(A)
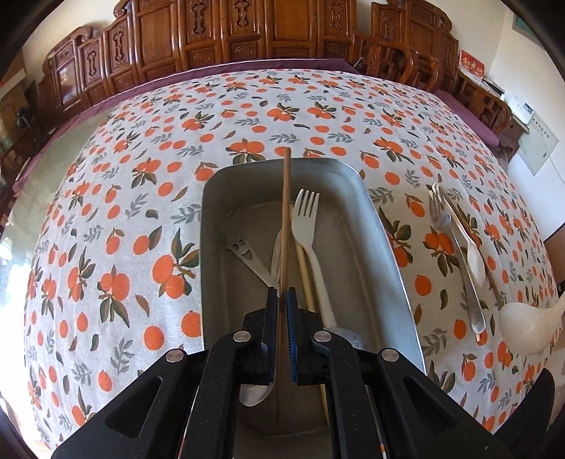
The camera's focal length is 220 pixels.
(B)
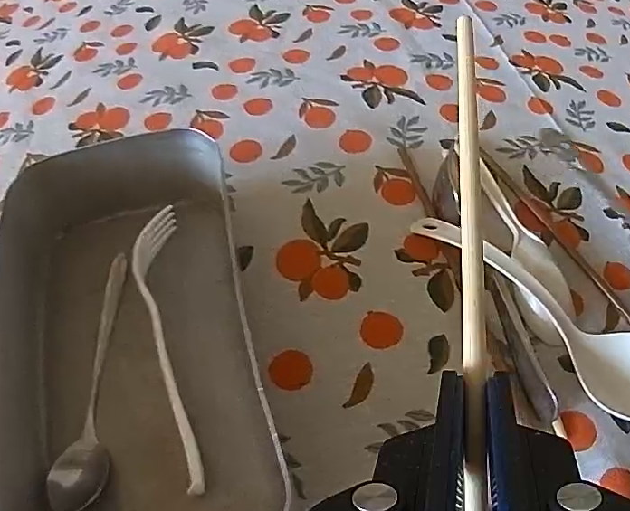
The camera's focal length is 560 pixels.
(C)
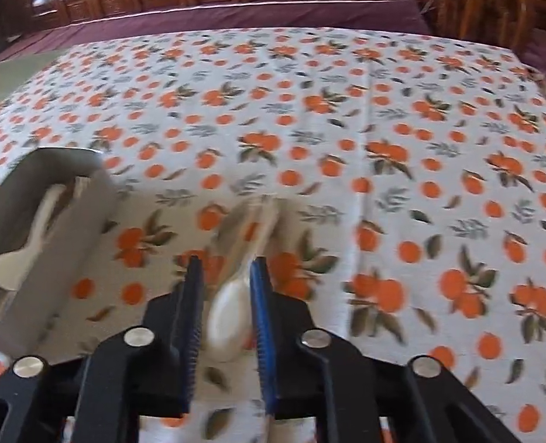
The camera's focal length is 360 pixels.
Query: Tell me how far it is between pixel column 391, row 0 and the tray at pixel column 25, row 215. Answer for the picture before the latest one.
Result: 367 millimeters or so.
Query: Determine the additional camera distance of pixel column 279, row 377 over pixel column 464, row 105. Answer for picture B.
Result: 86 millimeters farther.
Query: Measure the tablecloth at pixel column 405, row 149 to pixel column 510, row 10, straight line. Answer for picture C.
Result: Around 640 millimeters.
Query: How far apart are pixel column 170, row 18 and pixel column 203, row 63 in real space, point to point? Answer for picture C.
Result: Looks like 738 millimeters.
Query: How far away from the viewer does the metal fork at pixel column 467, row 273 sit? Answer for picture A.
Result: Around 176 millimeters.
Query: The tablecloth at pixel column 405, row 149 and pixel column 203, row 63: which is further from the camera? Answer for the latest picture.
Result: Probably pixel column 203, row 63.
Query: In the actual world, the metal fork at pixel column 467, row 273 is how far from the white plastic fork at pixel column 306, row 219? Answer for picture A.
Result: 195 millimeters
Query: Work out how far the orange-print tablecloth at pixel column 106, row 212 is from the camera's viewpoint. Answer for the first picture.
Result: The camera is 207 millimeters from the orange-print tablecloth at pixel column 106, row 212.
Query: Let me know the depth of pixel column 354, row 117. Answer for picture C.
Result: Estimated at 405 millimeters.
